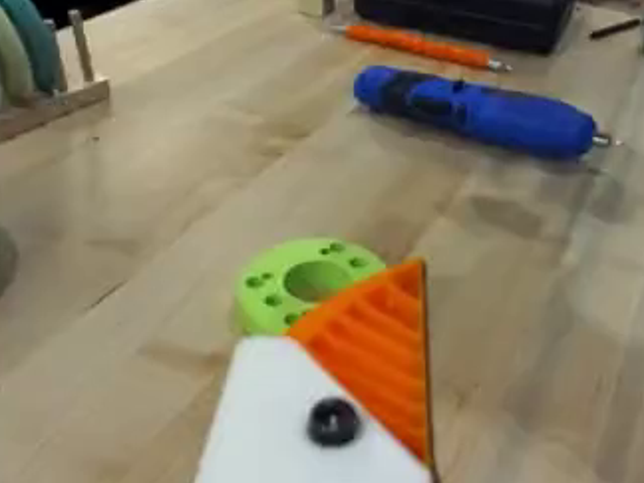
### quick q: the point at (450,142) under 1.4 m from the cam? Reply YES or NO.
YES.

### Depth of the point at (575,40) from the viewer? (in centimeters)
79.6 cm.

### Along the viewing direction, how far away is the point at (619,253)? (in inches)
18.4 in.

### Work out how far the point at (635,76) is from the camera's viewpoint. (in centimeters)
71.3 cm.

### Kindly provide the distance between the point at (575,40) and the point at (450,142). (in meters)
0.309 m.

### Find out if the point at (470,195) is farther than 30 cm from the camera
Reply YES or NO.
YES.

